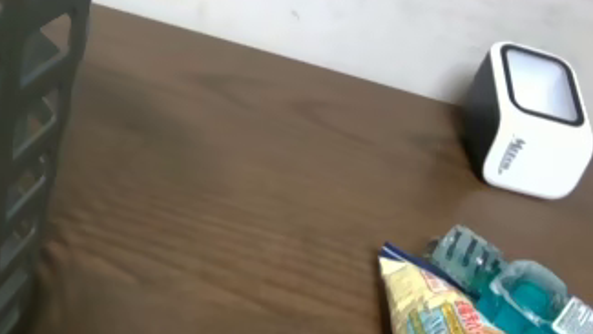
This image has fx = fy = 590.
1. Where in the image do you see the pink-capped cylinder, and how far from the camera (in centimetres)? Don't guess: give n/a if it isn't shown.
n/a
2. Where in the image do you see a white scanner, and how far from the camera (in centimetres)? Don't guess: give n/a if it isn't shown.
(535, 117), 48.8 cm
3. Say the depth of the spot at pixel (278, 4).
57.8 cm.
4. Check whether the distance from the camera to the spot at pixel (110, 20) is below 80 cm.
Yes.
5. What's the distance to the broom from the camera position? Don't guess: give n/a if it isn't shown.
n/a
